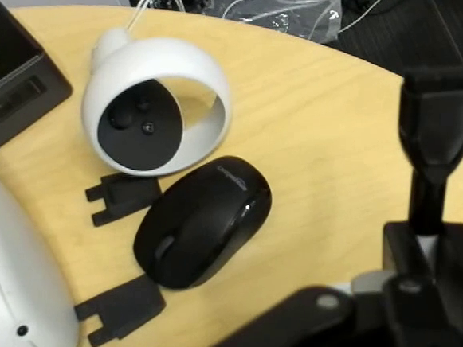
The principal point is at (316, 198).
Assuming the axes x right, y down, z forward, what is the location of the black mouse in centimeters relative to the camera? (-6.8, 1.2, 35.4)
